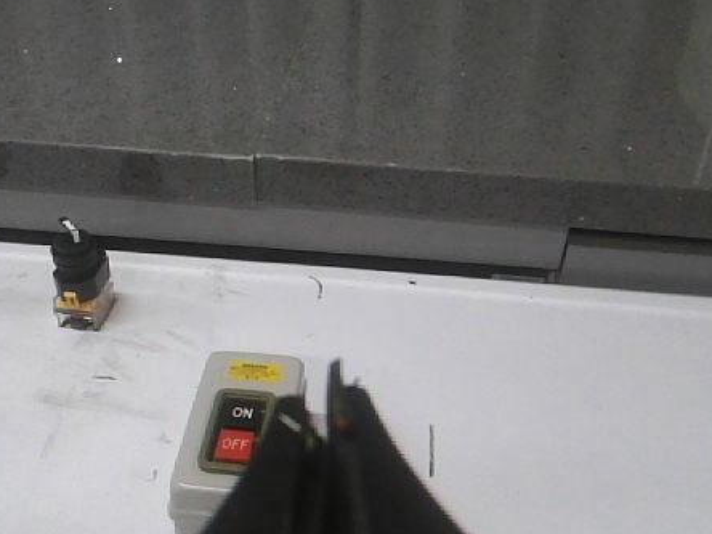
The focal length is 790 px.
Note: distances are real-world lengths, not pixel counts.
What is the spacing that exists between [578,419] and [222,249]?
0.281 metres

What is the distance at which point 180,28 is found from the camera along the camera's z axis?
721mm

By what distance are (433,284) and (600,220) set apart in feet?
0.404

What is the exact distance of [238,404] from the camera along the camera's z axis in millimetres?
411

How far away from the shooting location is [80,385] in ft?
1.593

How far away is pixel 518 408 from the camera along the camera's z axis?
1.619 ft

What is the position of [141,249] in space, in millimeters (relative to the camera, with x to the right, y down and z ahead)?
(-166, -14, 603)

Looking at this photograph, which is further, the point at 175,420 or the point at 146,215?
the point at 146,215

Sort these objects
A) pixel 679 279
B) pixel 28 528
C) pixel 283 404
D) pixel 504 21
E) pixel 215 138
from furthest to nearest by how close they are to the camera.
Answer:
pixel 504 21 > pixel 679 279 > pixel 215 138 > pixel 28 528 > pixel 283 404

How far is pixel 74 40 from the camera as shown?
0.687 m

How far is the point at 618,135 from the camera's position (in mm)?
583

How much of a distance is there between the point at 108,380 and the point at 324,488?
43.0 cm

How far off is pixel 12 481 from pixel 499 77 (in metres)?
0.472

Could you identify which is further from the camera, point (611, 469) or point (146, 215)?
point (146, 215)

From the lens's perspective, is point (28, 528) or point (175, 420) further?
point (175, 420)

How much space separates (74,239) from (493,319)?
0.938ft

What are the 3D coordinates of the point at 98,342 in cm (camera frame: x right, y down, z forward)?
(-17.1, 5.0, 51.7)

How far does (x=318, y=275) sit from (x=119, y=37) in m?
0.301

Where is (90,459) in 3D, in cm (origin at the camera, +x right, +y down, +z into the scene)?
(-14.9, 10.8, 44.2)

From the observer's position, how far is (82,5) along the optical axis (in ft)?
2.487

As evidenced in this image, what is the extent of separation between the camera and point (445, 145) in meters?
0.561

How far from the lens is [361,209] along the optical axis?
0.557 m

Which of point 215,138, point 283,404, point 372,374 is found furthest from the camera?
point 215,138
